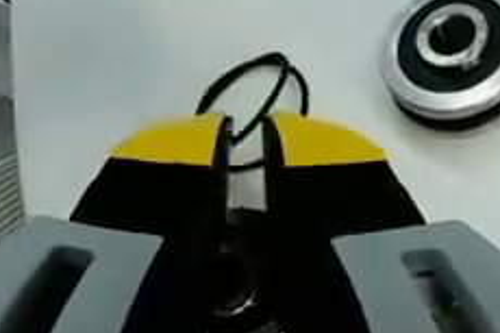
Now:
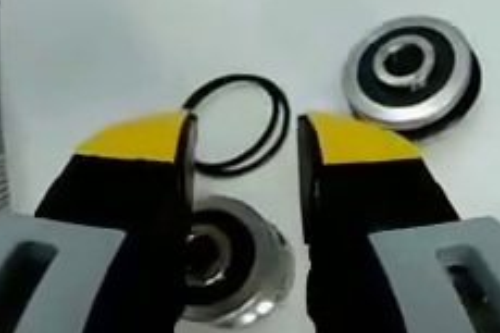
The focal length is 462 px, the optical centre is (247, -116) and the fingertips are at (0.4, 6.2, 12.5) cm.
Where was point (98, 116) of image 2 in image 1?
[126, 117]
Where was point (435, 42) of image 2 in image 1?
[487, 10]
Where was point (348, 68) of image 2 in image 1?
[386, 48]
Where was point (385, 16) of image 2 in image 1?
out of view
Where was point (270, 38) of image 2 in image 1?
[297, 17]
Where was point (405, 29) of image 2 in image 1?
out of view
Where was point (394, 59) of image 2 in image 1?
[440, 34]
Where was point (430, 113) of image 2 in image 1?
[488, 96]
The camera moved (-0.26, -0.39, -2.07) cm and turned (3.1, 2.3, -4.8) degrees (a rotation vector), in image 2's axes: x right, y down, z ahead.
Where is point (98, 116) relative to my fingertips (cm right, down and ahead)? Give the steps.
Same point in image 1: (126, 117)
Lens distortion: too large to triangulate
Depth ≈ 18.5 cm
Right of the camera ≈ -6.8 cm
Down from the camera ≈ 10.6 cm
Offset = (right, down, depth) - fingertips = (-6.8, 10.6, 18.5) - (0.4, 6.2, 12.5) = (-7.2, 4.4, 6.0) cm
Is that point where the fingertips would close? no
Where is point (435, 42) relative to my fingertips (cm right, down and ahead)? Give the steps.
Same point in image 1: (487, 10)
Lens distortion: too large to triangulate
Depth ≈ 13.1 cm
Right of the camera ≈ 5.9 cm
Down from the camera ≈ 5.0 cm
Offset = (right, down, depth) - fingertips = (5.9, 5.0, 13.1) - (0.4, 6.2, 12.5) = (5.5, -1.2, 0.6) cm
Is that point where the fingertips would close? no
